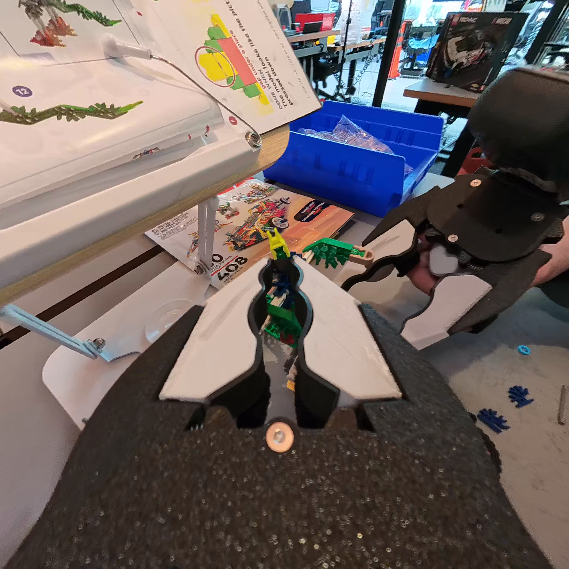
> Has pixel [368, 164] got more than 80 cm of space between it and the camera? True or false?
false
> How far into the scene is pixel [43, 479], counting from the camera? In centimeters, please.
Maybe 18.5 cm.
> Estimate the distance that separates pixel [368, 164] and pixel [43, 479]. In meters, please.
Approximately 0.485 m.
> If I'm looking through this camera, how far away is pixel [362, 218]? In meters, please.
The camera is 0.406 m from pixel [362, 218].
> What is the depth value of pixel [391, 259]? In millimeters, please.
Looks like 199 mm.
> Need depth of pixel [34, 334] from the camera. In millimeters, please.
It's roughly 268 mm from the lens.
